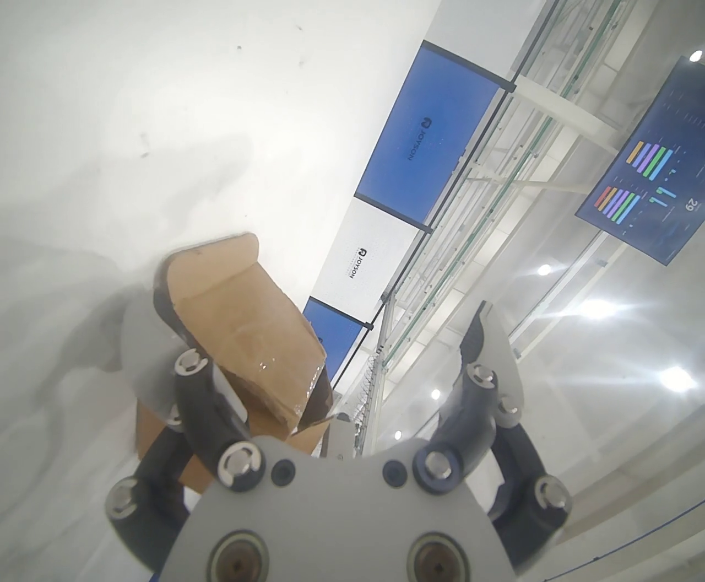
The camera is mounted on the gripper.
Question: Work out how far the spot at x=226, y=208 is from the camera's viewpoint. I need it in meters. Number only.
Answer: 0.14

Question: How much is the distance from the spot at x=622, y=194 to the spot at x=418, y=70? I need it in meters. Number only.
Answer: 2.34

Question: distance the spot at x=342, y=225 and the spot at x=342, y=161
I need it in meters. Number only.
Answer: 2.87

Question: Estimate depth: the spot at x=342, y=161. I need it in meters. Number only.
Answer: 0.31

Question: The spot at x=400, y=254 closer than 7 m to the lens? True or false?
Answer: True.

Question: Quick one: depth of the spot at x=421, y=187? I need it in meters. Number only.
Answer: 2.75

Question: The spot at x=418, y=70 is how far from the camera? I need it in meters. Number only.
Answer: 2.41

